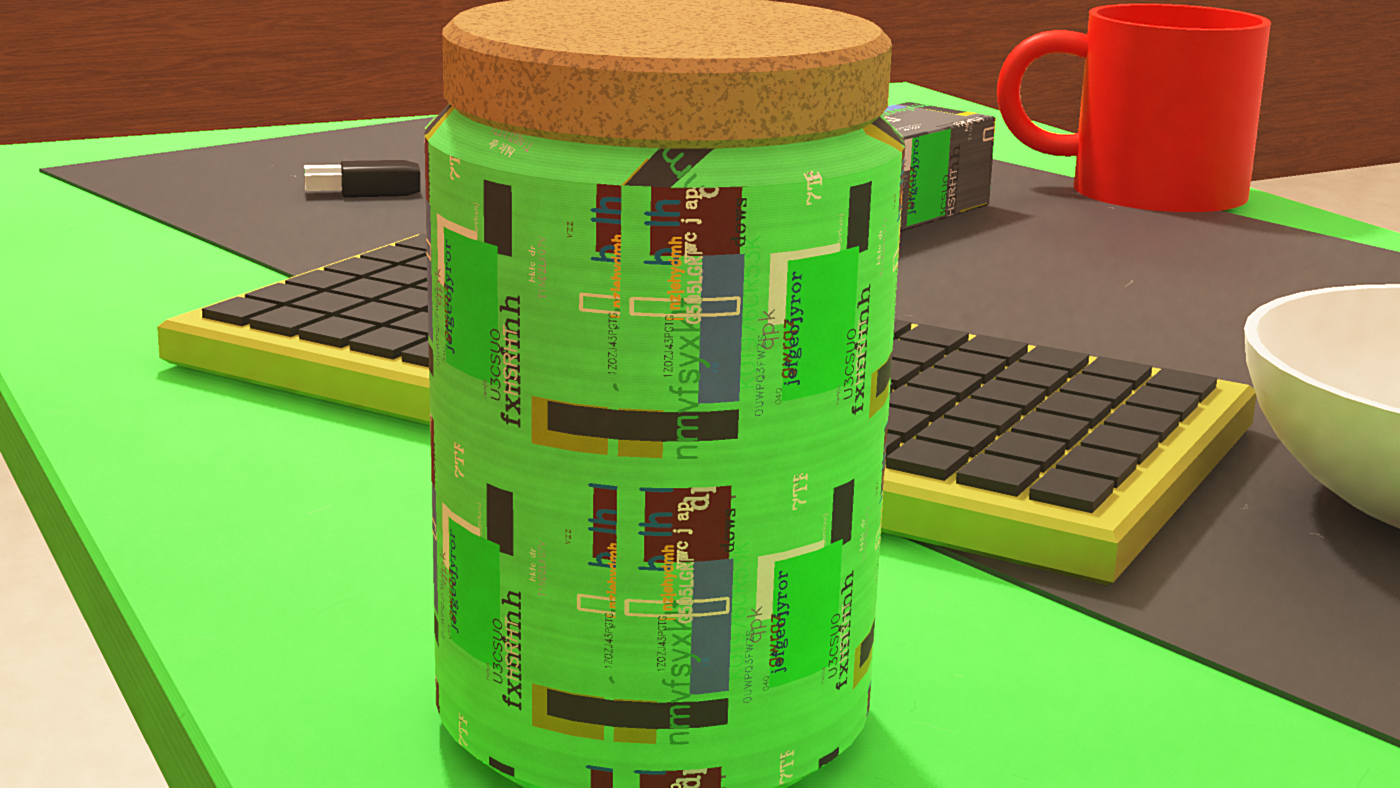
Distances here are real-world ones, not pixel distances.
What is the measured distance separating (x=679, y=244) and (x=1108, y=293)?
406 mm

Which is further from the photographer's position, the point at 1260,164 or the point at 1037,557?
the point at 1260,164

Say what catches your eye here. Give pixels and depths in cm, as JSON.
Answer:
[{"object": "plug", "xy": [365, 178], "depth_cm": 79.5}]

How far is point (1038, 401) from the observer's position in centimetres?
53.4

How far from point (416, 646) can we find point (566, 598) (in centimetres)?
9.1

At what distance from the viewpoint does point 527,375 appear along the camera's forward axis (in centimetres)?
33.0

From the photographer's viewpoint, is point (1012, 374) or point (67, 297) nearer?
point (1012, 374)

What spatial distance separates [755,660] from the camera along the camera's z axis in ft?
1.134

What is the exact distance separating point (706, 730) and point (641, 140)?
10.8 cm

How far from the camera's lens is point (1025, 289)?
2.281ft

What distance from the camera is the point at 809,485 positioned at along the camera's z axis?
0.340 meters

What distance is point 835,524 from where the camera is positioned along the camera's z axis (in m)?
0.348

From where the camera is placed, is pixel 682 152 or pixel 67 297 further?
pixel 67 297

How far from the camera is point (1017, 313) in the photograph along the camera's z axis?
666 mm

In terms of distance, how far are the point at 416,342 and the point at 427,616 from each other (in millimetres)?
147

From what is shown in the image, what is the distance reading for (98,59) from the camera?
2.840m

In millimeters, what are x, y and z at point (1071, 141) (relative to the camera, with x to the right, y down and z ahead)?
(163, -110, 843)

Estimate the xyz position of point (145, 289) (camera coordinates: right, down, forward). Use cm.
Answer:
(-19.3, -3.6, 67.1)
